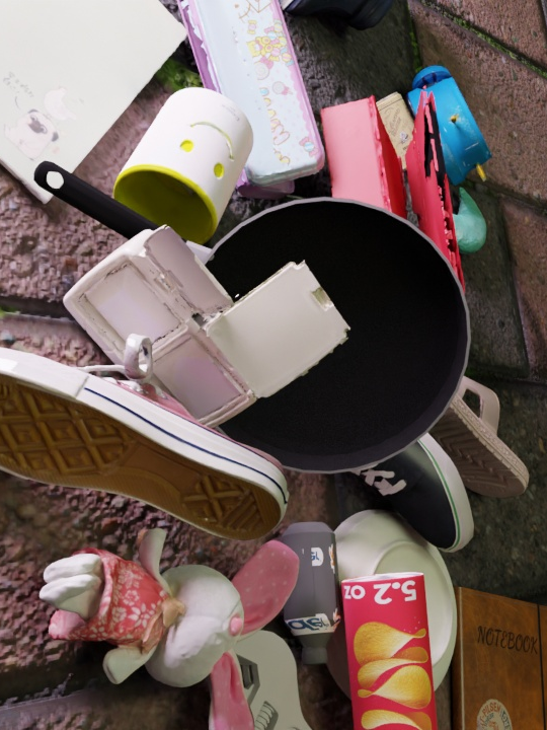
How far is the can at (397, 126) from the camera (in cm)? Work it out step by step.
Opposite edges: (379, 99), (405, 167)
Actual size ≈ 8.1 cm
Apparent size = √((405 - 379)² + (167 - 99)²) = 73 px
Focal length ≈ 930 px
Depth = focal length × actual size / apparent size = 930 × 8.1 / 73 = 103.2 cm
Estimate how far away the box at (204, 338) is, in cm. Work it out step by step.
Opposite edges: (139, 233), (277, 393)
Actual size ≈ 14.2 cm
Apparent size = √((277 - 139)² + (393 - 233)²) = 211 px
Depth = focal length × actual size / apparent size = 930 × 14.2 / 211 = 62.6 cm
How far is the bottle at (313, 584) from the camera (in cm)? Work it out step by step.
Opposite edges: (306, 521), (314, 663)
Actual size ≈ 11.5 cm
Apparent size = √((314 - 306)² + (663 - 521)²) = 142 px
Depth = focal length × actual size / apparent size = 930 × 11.5 / 142 = 75.3 cm
